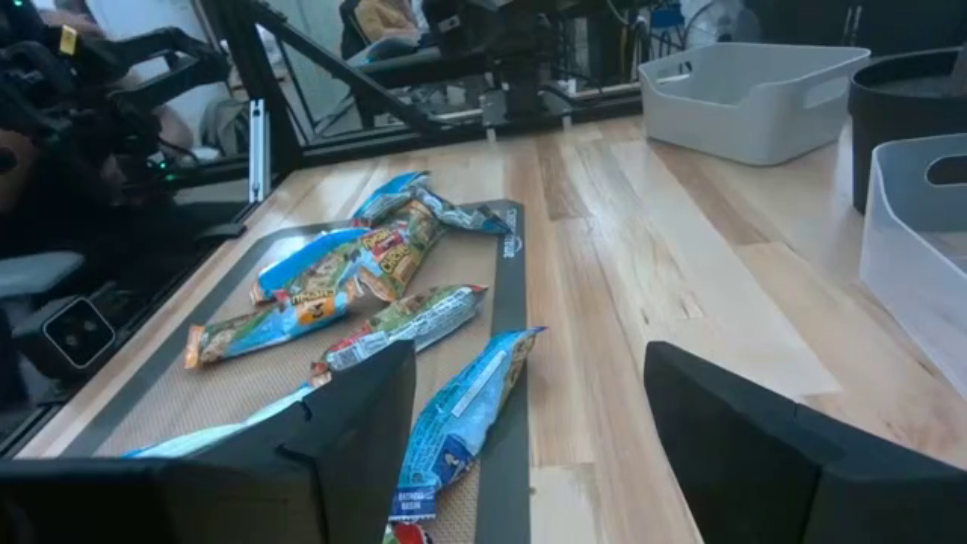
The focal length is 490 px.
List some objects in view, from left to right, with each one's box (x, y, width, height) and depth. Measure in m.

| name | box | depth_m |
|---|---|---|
| gray baking mat | [65, 201, 464, 343] | 0.334 |
| blue snack bag | [184, 284, 174, 86] | 0.362 |
| blue snack bag | [251, 228, 118, 76] | 0.422 |
| green snack bag | [311, 286, 176, 101] | 0.334 |
| blue snack bag | [351, 172, 78, 55] | 0.476 |
| green snack bag | [351, 202, 93, 100] | 0.394 |
| blue snack bag | [390, 326, 155, 195] | 0.247 |
| blue snack bag | [409, 187, 103, 47] | 0.454 |
| white plastic bin | [639, 44, 231, 122] | 0.450 |
| black round container | [849, 48, 118, 165] | 0.315 |
| white plastic bin | [860, 134, 107, 263] | 0.255 |

